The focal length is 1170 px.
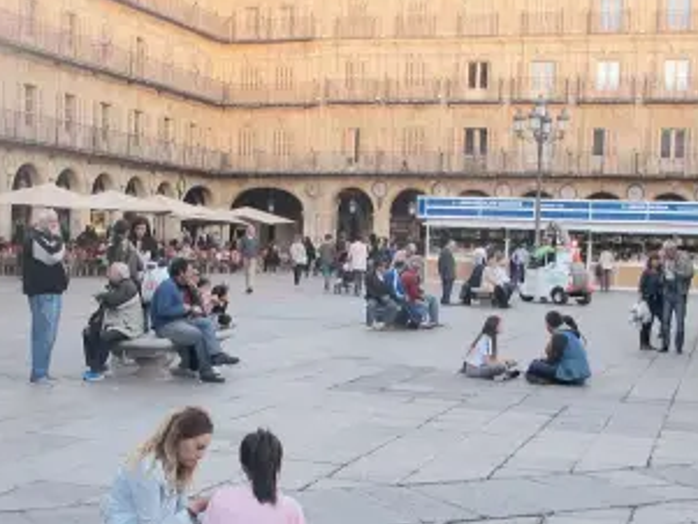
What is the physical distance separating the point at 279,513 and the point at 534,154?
41.0m

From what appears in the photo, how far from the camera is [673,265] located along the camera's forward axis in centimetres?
1569

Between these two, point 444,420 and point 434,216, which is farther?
point 434,216

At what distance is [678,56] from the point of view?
4368cm

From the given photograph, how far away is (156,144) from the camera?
45.0 m

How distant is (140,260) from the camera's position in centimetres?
1387

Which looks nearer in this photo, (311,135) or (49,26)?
(49,26)

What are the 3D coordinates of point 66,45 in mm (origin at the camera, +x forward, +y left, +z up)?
(39855, 9548, 7331)

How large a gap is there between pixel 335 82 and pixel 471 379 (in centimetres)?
3723

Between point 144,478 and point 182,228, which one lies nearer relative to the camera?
point 144,478

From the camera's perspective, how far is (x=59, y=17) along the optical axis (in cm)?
3981

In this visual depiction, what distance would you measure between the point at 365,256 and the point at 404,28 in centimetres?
2211

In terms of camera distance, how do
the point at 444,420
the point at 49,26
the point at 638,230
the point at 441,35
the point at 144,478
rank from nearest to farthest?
1. the point at 144,478
2. the point at 444,420
3. the point at 638,230
4. the point at 49,26
5. the point at 441,35

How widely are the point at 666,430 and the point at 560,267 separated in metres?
17.0

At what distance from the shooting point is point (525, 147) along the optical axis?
4492 centimetres

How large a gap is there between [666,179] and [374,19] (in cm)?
1336

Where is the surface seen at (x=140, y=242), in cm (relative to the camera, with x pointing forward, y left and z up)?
(1628, 287, 27)

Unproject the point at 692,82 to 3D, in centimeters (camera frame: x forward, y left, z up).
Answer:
(4350, -1286, 674)

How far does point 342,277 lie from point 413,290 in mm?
10059

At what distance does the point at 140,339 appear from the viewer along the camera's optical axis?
35.8 ft

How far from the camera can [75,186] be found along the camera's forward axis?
41.1 m

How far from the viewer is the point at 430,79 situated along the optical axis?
153 ft

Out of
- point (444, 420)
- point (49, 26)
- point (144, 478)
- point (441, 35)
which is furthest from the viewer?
point (441, 35)
